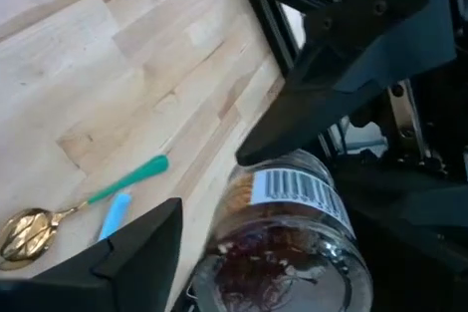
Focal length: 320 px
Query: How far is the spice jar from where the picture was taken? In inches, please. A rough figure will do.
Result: 3 inches
